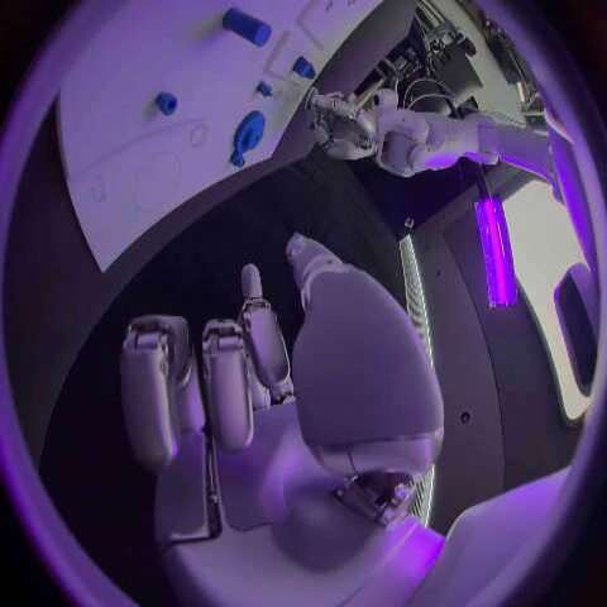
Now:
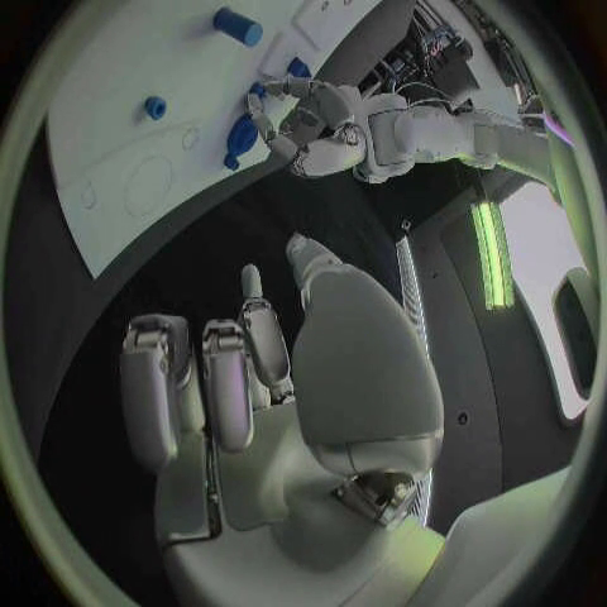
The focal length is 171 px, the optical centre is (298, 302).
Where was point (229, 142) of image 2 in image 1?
[236, 139]
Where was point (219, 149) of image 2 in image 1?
[226, 147]
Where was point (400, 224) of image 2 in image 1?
[403, 222]
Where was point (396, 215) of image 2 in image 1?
[399, 214]
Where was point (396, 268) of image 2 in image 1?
[399, 268]
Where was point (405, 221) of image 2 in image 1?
[408, 220]
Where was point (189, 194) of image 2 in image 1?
[195, 190]
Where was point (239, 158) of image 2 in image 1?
[245, 155]
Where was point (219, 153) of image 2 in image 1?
[226, 150]
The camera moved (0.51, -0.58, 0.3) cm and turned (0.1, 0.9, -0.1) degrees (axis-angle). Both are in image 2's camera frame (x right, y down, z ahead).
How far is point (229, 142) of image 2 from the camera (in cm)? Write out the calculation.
Match in image 1: (236, 139)
Lens distortion: too large to triangulate
Depth ≈ 19.3 cm
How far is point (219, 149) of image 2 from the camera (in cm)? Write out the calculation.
Match in image 1: (226, 147)
Lens distortion: too large to triangulate
Depth ≈ 19.2 cm
